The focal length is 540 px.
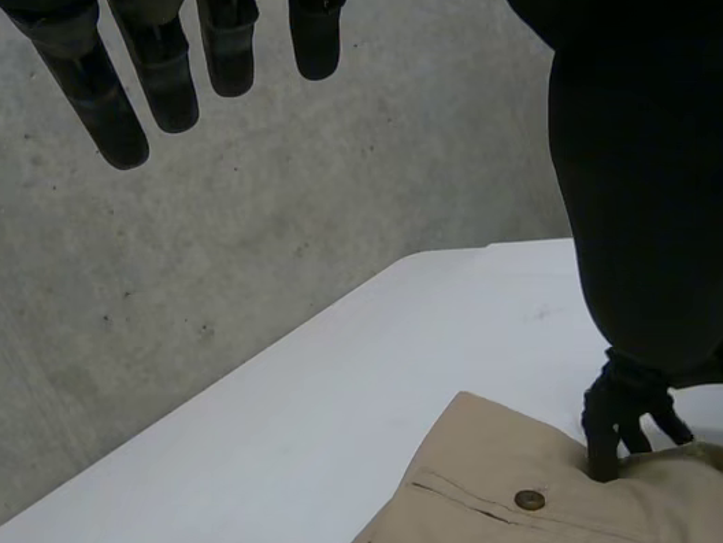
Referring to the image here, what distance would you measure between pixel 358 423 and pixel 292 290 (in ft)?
1.203

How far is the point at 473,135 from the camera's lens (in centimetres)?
119.8

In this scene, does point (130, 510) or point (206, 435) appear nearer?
point (130, 510)

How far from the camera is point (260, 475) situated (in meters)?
0.490

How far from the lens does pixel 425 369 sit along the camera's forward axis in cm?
57.9

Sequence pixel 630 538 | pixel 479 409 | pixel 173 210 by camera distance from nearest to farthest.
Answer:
pixel 630 538 → pixel 479 409 → pixel 173 210

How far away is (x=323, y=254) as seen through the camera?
2.945 feet

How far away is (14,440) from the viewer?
578 mm

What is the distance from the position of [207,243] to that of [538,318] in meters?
0.449

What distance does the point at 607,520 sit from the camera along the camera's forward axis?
0.309 meters

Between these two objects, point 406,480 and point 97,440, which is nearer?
point 406,480

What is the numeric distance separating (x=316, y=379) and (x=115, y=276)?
28.5 centimetres

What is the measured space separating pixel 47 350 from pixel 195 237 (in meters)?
0.236

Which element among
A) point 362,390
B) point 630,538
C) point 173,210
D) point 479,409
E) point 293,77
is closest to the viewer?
point 630,538

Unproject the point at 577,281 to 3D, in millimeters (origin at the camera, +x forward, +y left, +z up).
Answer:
(657, -258, -13)

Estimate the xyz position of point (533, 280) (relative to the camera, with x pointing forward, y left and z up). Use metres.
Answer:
(0.706, -0.221, -0.012)

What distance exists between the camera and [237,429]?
589 mm

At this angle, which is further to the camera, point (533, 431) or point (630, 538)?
point (533, 431)

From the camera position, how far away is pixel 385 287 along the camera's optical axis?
34.87 inches

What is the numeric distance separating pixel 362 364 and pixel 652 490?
1.206 feet

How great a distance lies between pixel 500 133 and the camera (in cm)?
127.1

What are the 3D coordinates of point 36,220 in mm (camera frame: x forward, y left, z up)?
(601, 376, 59)

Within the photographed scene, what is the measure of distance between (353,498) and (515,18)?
1258mm
